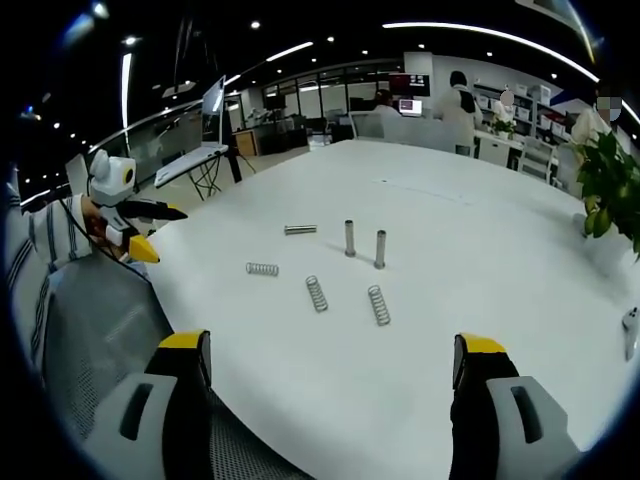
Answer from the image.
Query: Distance between point (350,84) and the upright pins located at (349,239) please
Roughly is fine. Say it as you would aloud.
Result: Five hundred forty-two centimetres.
Query: How much distance separates the camera from the upright pins located at (349,239)? Roughly is fine. Say it as you would aloud.
Result: Thirty-one centimetres.
Query: What's the depth of point (382,108) in this frame? Roughly is fine. Say it as you would aloud.
Result: One hundred ninety-three centimetres.
Query: Which is closer: point (331,178), point (207,319)?
Result: Point (207,319).
Query: Give me the depth of point (350,84). Roughly is fine. Say it as you would aloud.
Result: Four hundred eight centimetres.
